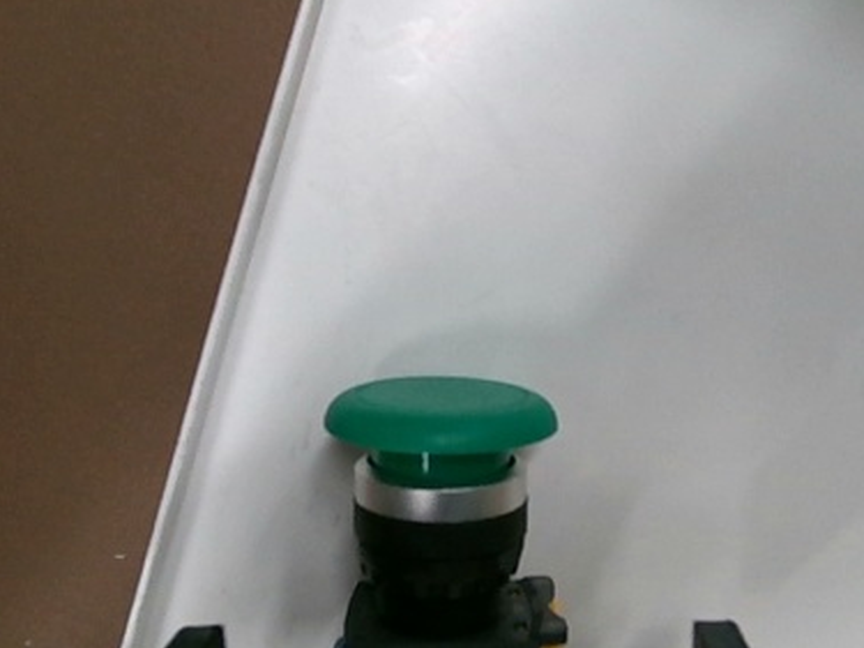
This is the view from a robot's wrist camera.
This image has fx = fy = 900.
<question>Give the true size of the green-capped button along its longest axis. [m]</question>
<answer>It measures roughly 0.036 m.</answer>
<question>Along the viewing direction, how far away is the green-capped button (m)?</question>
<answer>Its depth is about 0.138 m.</answer>
